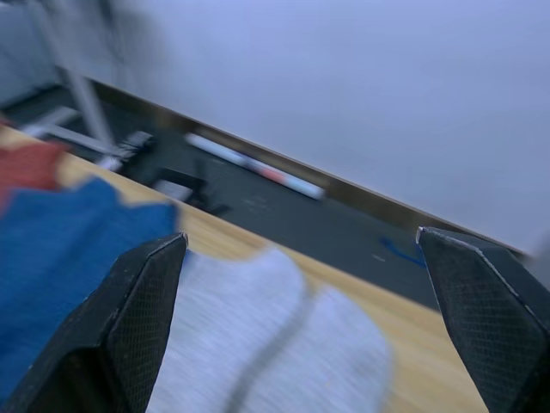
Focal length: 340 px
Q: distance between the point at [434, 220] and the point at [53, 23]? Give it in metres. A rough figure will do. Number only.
1.23
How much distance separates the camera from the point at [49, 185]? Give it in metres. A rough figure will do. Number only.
0.33
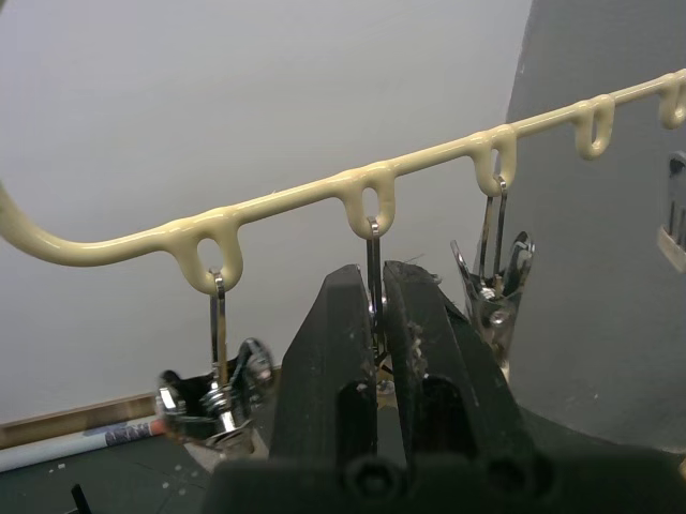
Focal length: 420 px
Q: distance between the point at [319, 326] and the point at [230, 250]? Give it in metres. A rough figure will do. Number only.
0.04
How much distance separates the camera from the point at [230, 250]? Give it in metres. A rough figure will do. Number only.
0.11
